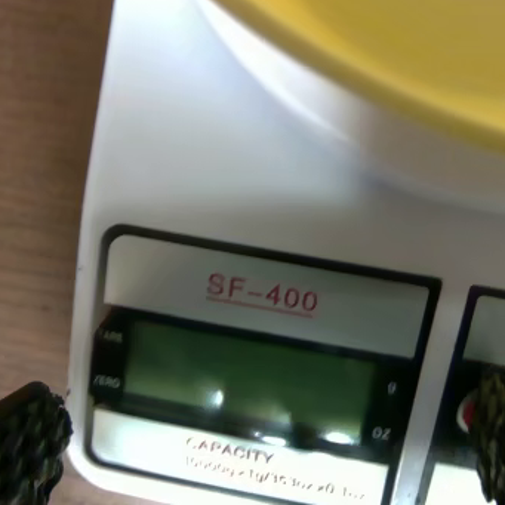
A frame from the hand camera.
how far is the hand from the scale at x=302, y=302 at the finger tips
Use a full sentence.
The gap between the jaw tips and the scale is about 0.023 metres.
